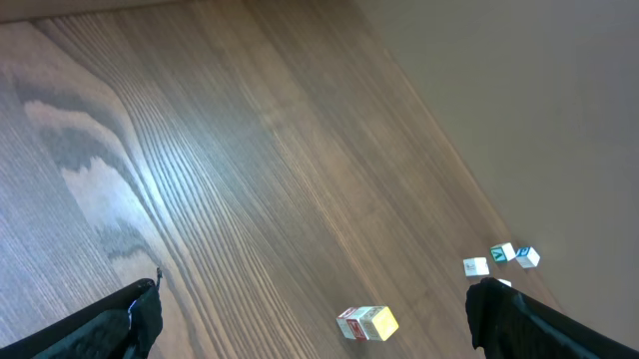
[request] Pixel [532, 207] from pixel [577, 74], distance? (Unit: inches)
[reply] Close to 10.5 inches.
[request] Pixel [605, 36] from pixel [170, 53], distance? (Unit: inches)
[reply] Close to 24.9 inches.
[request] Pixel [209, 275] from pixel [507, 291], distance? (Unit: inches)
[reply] Close to 15.3 inches.
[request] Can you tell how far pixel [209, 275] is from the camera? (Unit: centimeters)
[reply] Approximately 40.8 centimeters.
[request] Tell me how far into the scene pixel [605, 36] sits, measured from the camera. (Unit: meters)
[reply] Around 0.456 meters.
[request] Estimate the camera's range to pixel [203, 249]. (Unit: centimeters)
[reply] Depth: 41.5 centimeters.
